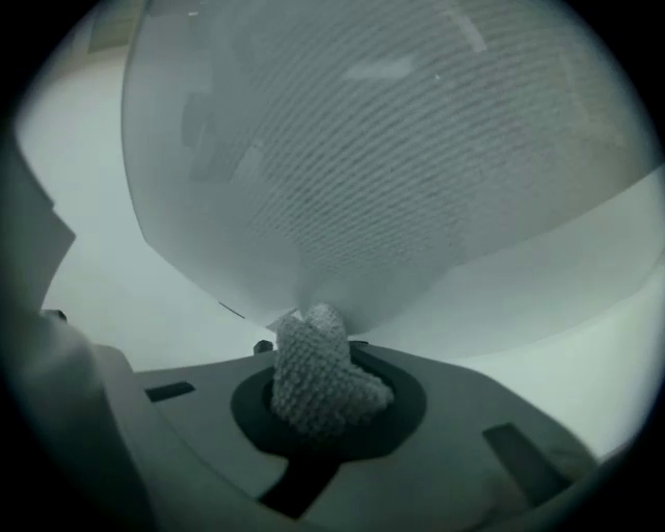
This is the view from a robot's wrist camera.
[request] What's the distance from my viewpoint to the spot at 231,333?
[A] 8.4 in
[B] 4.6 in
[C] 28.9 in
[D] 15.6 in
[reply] D
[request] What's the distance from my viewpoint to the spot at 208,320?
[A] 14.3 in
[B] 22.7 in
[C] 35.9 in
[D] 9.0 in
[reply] A
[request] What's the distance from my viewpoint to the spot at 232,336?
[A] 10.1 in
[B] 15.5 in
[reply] B
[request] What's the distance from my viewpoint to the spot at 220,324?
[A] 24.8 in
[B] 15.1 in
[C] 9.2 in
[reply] B
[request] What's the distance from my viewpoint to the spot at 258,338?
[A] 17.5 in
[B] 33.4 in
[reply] A
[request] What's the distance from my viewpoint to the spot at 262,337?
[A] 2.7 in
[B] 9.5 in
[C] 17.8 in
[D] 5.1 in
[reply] C
